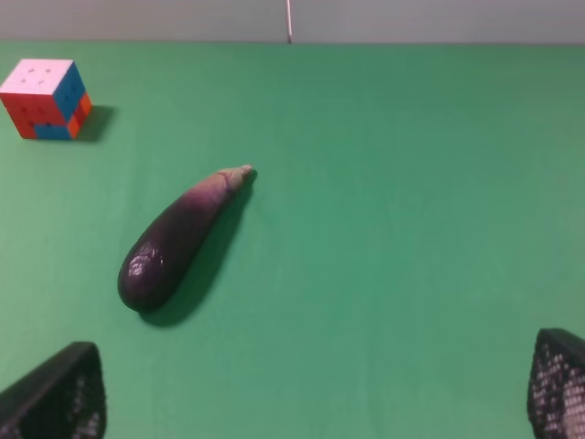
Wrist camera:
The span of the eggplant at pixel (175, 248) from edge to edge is 4.1 cm.
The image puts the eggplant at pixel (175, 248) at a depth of 41.1 cm.
